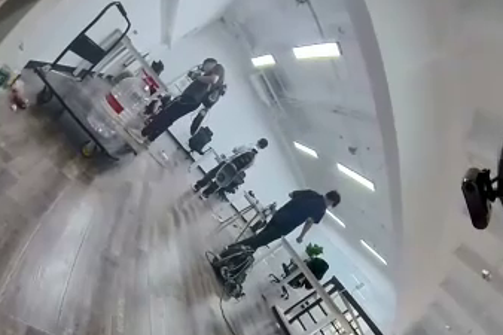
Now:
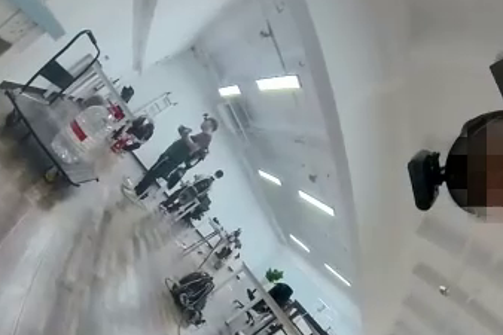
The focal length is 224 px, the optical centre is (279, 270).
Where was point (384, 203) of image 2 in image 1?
[430, 179]
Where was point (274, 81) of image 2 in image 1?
[312, 48]
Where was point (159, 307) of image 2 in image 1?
[202, 280]
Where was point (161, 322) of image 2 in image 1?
[203, 294]
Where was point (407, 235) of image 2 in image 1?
[450, 216]
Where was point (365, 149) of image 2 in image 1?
[413, 121]
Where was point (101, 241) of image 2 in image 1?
[143, 215]
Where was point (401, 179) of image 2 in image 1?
[448, 154]
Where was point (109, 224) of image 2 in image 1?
[149, 197]
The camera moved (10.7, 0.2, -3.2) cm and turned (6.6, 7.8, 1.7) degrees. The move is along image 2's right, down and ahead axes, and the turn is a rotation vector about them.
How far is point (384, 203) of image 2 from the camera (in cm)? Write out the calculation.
In image 1: (430, 179)
Lens distortion: too large to triangulate
Estimated depth ~ 275.7 cm
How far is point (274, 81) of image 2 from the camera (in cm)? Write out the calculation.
In image 1: (312, 48)
Lens distortion: too large to triangulate
Estimated depth ~ 301.1 cm
